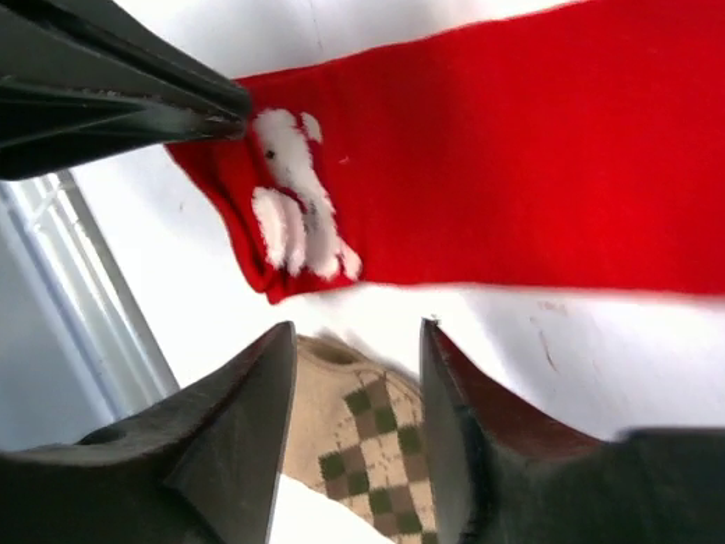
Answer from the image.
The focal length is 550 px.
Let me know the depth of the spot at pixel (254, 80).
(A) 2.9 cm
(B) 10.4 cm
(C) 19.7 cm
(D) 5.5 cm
(C) 19.7 cm
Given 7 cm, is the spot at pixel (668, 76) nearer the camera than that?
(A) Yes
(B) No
(B) No
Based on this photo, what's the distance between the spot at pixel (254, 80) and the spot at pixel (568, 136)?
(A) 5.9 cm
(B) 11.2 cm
(B) 11.2 cm
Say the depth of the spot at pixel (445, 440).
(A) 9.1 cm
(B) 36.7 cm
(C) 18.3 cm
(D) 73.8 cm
(A) 9.1 cm
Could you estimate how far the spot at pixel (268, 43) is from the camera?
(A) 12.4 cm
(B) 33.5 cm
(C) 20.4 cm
(C) 20.4 cm
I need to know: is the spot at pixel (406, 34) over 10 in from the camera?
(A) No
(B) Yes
(A) No
